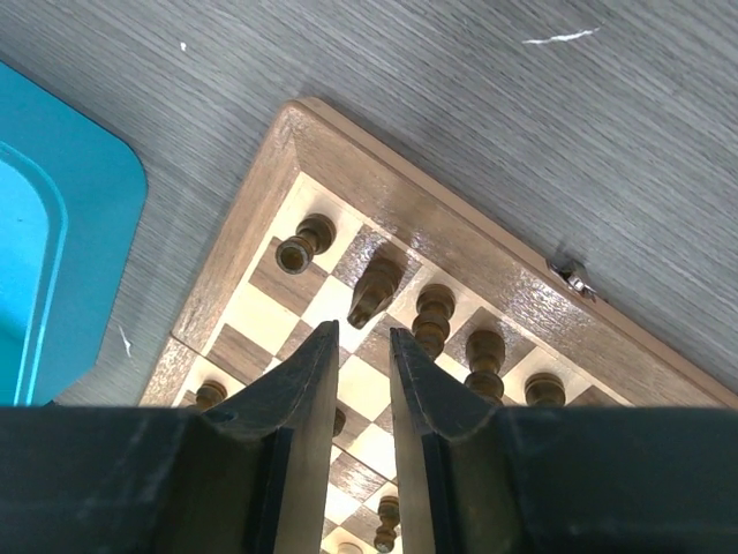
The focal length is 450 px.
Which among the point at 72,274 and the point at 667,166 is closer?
the point at 667,166

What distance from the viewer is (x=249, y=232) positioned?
0.673ft

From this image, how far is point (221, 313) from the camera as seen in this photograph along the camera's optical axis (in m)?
0.228

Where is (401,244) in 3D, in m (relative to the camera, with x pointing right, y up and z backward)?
(0.013, 0.014, -0.190)

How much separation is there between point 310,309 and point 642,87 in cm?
16.3

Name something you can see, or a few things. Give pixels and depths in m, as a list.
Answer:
- leaning dark knight (376, 287): 0.173 m

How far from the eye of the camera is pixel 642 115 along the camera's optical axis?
6.73 inches

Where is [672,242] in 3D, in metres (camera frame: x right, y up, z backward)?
(0.127, 0.014, -0.187)

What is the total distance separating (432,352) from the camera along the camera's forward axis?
0.162m

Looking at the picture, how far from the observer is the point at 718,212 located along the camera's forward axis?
0.179m

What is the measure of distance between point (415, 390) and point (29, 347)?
23.3 cm

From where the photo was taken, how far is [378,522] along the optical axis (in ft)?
0.881

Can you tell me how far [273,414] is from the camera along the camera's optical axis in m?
0.073

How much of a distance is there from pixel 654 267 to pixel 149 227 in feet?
0.827

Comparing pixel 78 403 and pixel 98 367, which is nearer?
pixel 98 367

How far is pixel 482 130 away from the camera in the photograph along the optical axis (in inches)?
7.36

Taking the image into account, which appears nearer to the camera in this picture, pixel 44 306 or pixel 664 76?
pixel 664 76
